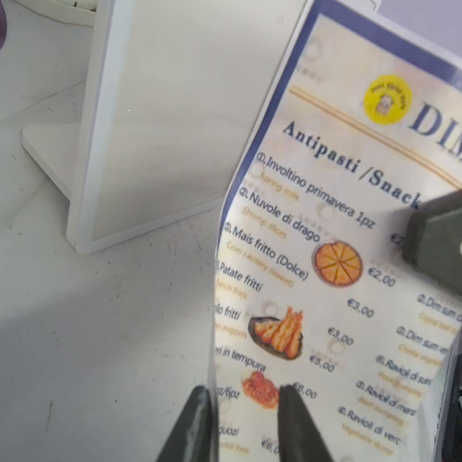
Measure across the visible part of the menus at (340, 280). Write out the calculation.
Real size ≈ 8.4 cm
Opposite edges: (221, 231), (458, 330)
Size in pixels = √((458 − 221)² + (330 − 231)²) = 257 px
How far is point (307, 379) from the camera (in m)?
0.109
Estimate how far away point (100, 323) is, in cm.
20.2
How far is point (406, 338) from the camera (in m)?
0.107
